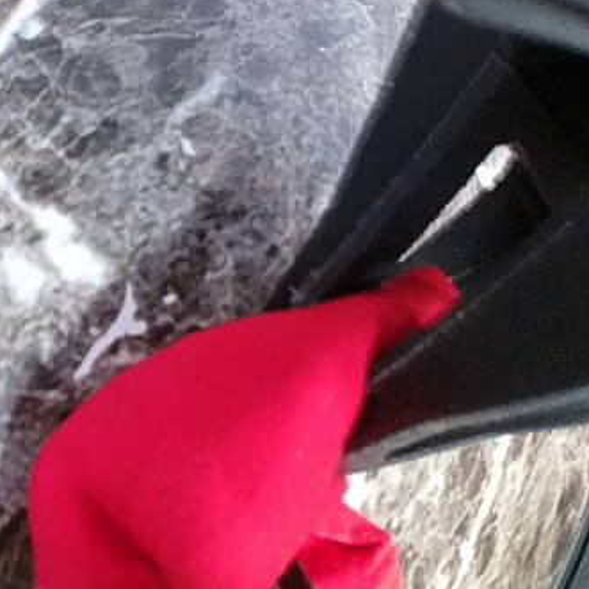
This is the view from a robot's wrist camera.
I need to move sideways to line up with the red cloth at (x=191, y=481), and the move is 4 mm to the left.
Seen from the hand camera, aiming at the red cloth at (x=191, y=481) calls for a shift up.
